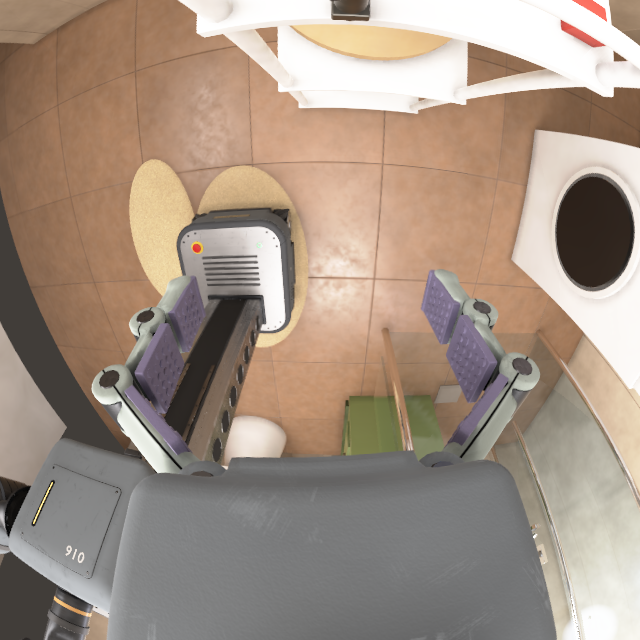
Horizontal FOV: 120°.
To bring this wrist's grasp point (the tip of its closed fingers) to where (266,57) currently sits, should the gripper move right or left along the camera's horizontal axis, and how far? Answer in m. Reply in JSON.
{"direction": "left", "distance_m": 0.068}

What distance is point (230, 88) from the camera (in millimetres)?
885

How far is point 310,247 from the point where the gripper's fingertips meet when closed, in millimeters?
1156

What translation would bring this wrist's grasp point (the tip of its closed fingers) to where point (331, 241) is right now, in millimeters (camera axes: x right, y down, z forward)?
(51, -312, 1100)

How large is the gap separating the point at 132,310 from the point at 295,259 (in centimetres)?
97.3

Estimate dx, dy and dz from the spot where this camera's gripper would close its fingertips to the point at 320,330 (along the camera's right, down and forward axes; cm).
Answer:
(0.5, 6.5, 135.8)

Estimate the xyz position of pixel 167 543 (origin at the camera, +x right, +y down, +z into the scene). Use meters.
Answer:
(-0.025, 0.036, 0.036)

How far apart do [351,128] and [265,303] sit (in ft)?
2.419

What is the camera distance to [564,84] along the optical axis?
0.201 m

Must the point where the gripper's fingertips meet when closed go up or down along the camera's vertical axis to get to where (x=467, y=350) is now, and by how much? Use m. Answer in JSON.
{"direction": "down", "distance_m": 0.025}

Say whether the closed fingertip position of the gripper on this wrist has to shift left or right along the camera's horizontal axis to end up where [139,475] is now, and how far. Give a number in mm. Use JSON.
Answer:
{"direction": "left", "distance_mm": 250}

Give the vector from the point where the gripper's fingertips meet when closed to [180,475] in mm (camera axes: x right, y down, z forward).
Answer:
(-24, 43, -90)

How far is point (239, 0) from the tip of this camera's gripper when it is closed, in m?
0.261

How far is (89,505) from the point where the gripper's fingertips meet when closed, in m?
0.436

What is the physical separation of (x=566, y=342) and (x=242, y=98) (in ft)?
7.104

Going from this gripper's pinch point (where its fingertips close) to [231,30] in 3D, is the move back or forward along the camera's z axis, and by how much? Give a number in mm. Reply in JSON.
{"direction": "forward", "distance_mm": 33}

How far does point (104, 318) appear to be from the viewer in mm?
1514

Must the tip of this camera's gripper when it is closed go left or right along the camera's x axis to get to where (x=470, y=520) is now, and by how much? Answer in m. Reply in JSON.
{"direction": "right", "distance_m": 0.028}

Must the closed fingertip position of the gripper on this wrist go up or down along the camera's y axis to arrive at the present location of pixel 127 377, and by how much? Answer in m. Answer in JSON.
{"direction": "down", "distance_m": 0.032}

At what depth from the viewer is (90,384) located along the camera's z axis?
1.887 m
